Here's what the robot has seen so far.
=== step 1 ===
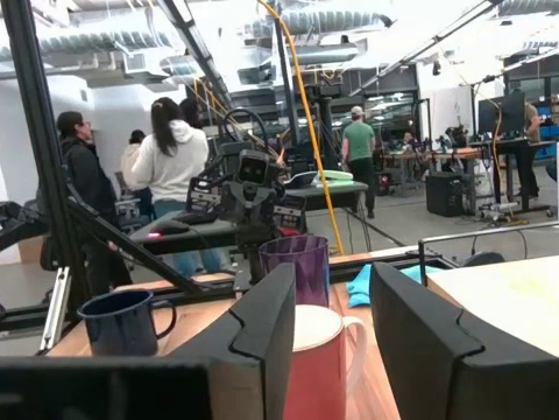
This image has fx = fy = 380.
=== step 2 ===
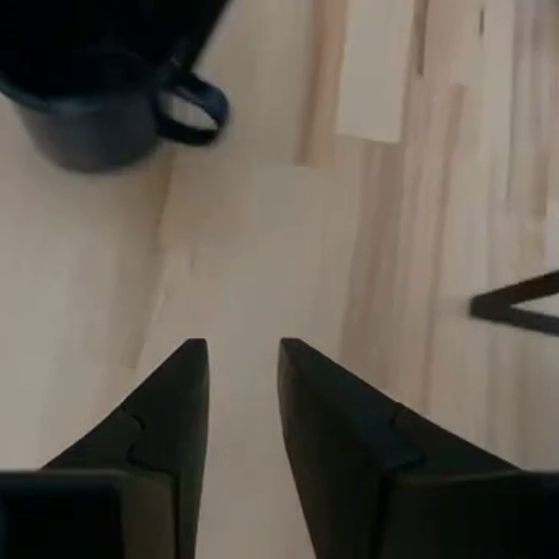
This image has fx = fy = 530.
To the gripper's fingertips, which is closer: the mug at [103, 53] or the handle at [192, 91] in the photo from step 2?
handle
